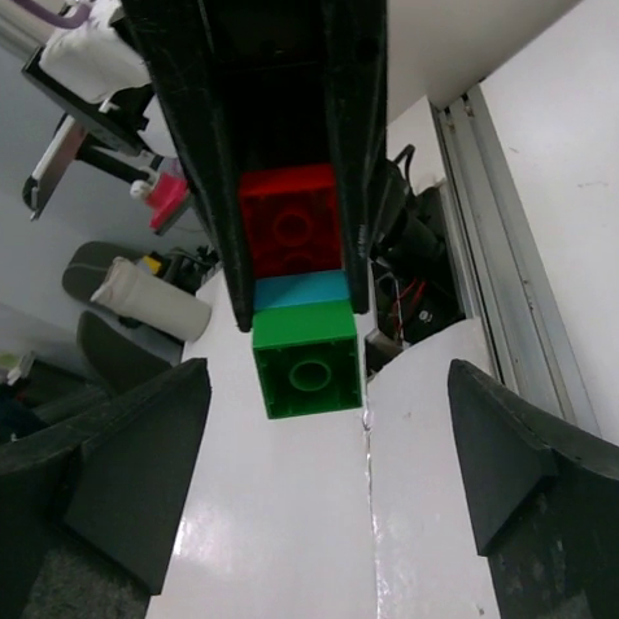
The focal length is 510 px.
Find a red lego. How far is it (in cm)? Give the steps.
Position in the image: (288, 204)
Edge pixels: (284, 169), (297, 273)
Apparent size = √((297 - 284)² + (273 - 169)²) = 105 px
Real size ≈ 3.5 cm
Depth = focal length × real size / apparent size = 510 × 3.5 / 105 = 17.0 cm
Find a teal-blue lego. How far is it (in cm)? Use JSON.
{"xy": [305, 288], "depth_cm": 17.0}
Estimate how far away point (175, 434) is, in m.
0.120
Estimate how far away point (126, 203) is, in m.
2.586
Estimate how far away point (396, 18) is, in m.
0.648
